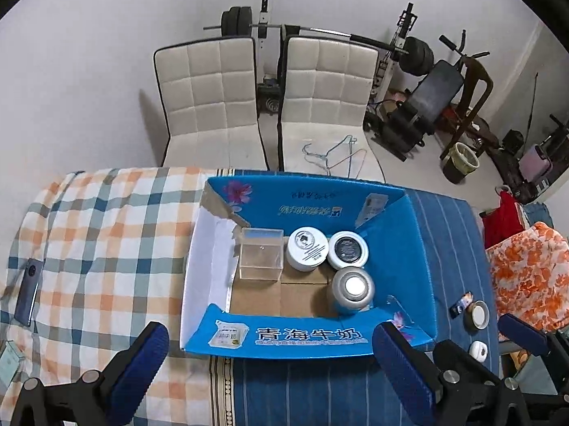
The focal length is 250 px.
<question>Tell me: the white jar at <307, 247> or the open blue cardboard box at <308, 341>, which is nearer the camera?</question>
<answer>The open blue cardboard box</answer>
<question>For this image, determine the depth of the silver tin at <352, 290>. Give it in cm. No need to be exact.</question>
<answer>Roughly 35 cm</answer>
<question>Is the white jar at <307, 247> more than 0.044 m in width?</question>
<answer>Yep</answer>
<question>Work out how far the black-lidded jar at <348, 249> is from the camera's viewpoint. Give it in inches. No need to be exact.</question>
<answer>Roughly 16 in</answer>
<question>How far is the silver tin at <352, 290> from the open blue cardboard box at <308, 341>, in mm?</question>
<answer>Roughly 104 mm</answer>
